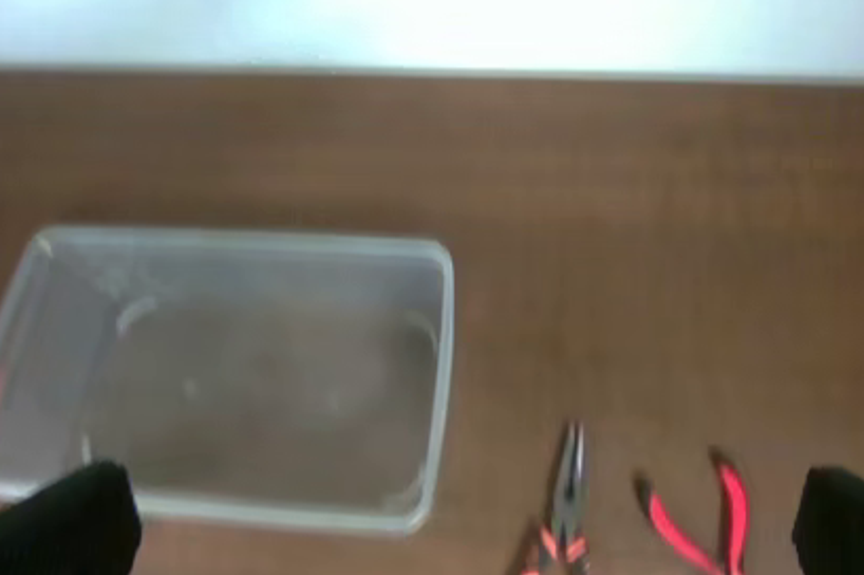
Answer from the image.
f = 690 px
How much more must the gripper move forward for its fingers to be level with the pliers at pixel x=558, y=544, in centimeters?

Along where the gripper points, the separation between its tips and the pliers at pixel x=558, y=544 is 27.5cm.

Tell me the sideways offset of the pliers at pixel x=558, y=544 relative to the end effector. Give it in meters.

Taken left-right from the claw, the pliers at pixel x=558, y=544 is located 0.063m right.

